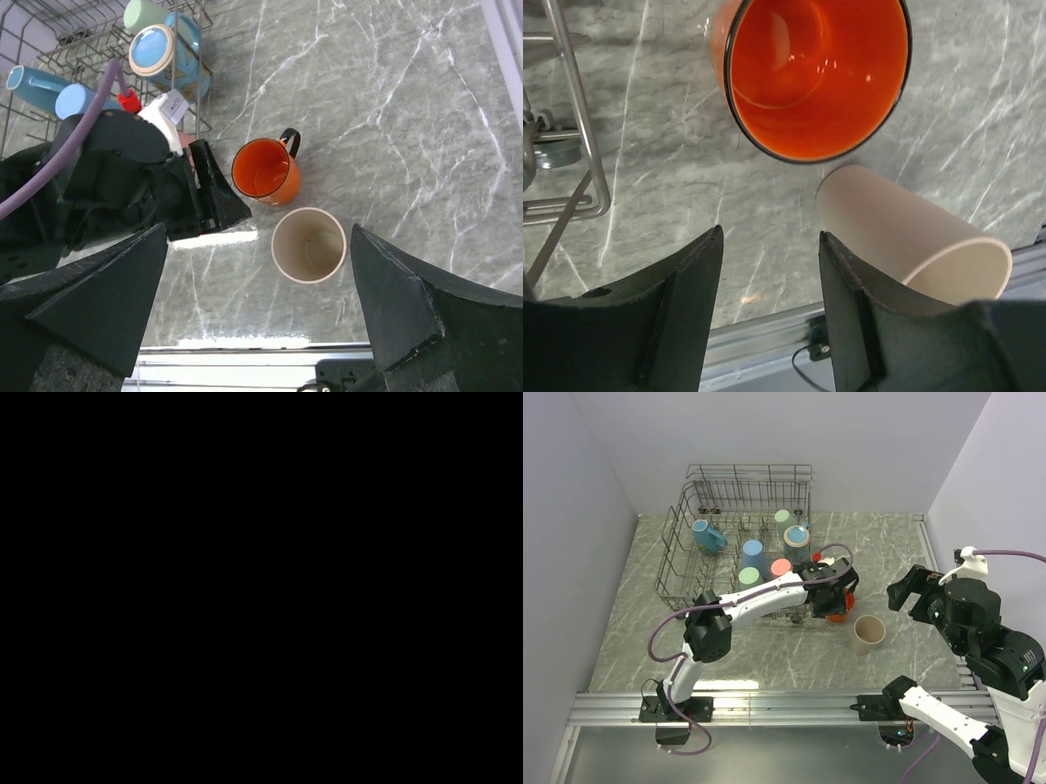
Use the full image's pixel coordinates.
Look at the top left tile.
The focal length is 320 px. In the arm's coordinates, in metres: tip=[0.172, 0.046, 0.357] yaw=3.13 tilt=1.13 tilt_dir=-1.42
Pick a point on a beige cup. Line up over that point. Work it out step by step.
Beige cup: pixel (308, 244)
Where the gripper would land: (343, 258)
Offset right in the picture ≈ -0.052 m
Offset up in the picture ≈ 0.020 m
Picture right, in the arm's axes = (cos(yaw), sin(yaw)) = (cos(3.13), sin(3.13)) = (-1.000, 0.012)
Picture up, in the arm's axes = (-sin(yaw), cos(yaw)) = (-0.012, -1.000)
Move = offset right × picture right + offset up × picture up = -0.052 × (-1.000, 0.012) + 0.020 × (-0.012, -1.000) = (0.052, -0.021) m
Target = tip + move = (0.172, 0.046) + (0.052, -0.021) = (0.224, 0.025) m
Length of the move = √(0.052² + (-0.021)²) = 0.056 m
Lined up to begin with (within 0.02 m)? 0.056 ≥ 0.02, so no
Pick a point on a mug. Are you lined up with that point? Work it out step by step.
Mug: pixel (265, 171)
Where the gripper would land: (343, 258)
Offset right in the picture ≈ -0.122 m
Offset up in the picture ≈ 0.142 m
Picture right, in the arm's axes = (cos(yaw), sin(yaw)) = (cos(3.13), sin(3.13)) = (-1.000, 0.012)
Picture up, in the arm's axes = (-sin(yaw), cos(yaw)) = (-0.012, -1.000)
Move = offset right × picture right + offset up × picture up = -0.122 × (-1.000, 0.012) + 0.142 × (-0.012, -1.000) = (0.120, -0.143) m
Target = tip + move = (0.172, 0.046) + (0.120, -0.143) = (0.292, -0.097) m
Length of the move = √(0.120² + (-0.143)²) = 0.187 m
Lined up (within 0.02 m)? 0.187 ≥ 0.02, so no
